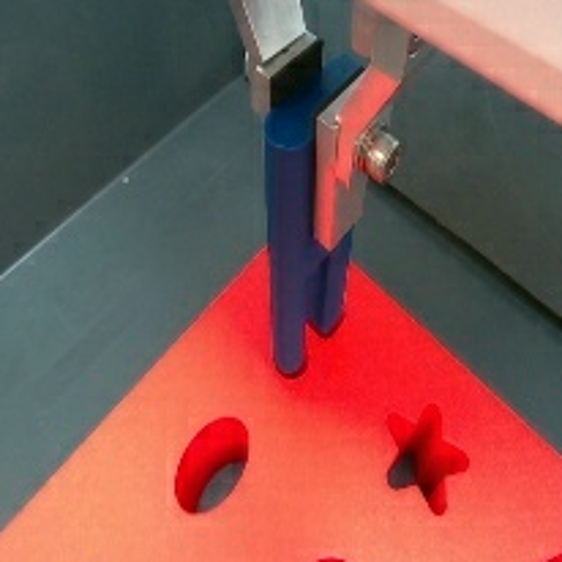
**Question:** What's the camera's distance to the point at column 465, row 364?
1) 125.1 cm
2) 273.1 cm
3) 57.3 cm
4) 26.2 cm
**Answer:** 4

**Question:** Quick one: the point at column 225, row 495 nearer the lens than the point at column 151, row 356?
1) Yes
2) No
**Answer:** 1

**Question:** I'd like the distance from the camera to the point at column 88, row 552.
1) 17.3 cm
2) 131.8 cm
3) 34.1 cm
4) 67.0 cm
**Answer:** 1

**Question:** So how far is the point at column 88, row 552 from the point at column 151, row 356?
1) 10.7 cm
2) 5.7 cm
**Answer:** 1

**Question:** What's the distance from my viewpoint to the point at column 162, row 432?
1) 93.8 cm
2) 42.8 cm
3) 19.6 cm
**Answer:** 3

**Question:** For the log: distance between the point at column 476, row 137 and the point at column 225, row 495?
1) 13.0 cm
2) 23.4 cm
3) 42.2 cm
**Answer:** 2

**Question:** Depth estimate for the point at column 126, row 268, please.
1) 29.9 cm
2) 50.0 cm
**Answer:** 1

